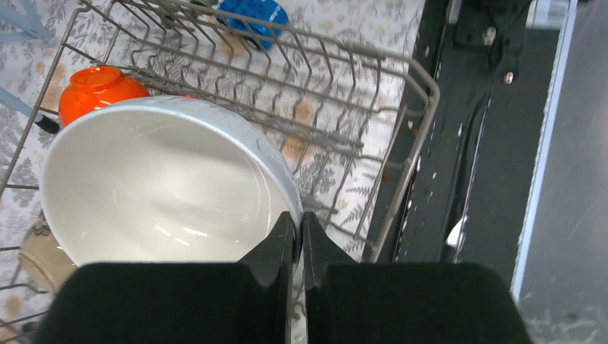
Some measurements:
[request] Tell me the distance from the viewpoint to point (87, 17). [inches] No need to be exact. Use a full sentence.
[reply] Relative to the camera, point (87, 17) sits at a depth of 19 inches.
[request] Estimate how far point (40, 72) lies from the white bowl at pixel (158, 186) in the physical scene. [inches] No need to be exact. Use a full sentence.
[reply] Point (40, 72) lies at a distance from the white bowl at pixel (158, 186) of about 19 inches.
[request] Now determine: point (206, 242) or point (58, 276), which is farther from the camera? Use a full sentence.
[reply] Given point (206, 242) and point (58, 276), the farther one from the lens is point (58, 276).
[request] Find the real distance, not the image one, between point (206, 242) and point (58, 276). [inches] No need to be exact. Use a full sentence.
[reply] The straight-line distance between point (206, 242) and point (58, 276) is 10 inches.
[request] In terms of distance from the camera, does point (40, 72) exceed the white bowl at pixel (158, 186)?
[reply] Yes
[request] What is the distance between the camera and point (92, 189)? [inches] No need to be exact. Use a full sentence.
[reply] The camera sees point (92, 189) at a depth of 6 inches.
